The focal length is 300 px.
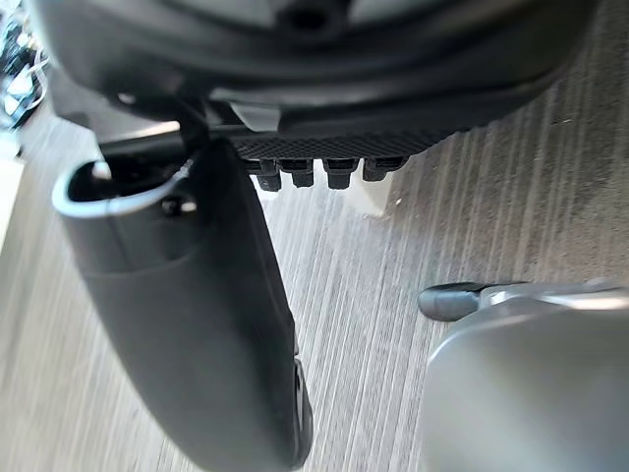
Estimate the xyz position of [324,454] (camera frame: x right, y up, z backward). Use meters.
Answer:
(0.010, -0.455, -0.631)

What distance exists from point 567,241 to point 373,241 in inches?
13.27

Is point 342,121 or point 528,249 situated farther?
point 528,249

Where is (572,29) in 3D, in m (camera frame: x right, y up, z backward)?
(0.046, 0.038, -0.053)

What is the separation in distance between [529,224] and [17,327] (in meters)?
1.72

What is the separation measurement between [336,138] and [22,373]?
1596 mm

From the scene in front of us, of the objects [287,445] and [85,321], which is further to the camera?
[85,321]

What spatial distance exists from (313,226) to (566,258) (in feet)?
1.61

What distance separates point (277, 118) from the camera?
0.06 metres

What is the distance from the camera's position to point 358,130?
2.59 inches

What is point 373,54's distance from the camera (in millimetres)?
49

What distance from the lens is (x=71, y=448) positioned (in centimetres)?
92.8

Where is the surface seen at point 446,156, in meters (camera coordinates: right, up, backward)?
(0.257, 0.170, -0.603)

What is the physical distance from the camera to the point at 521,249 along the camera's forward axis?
0.53m

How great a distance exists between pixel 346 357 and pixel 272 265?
2.056 ft

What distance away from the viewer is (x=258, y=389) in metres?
0.07

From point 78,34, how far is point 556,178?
66.4cm

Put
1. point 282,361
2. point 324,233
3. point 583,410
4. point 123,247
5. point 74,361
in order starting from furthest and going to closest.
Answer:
point 74,361, point 324,233, point 583,410, point 282,361, point 123,247

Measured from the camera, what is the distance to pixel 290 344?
7.6 cm

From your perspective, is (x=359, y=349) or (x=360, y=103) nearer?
(x=360, y=103)

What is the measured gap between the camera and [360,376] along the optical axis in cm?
62.7

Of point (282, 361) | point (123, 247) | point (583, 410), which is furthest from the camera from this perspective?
point (583, 410)

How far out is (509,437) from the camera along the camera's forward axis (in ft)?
0.55
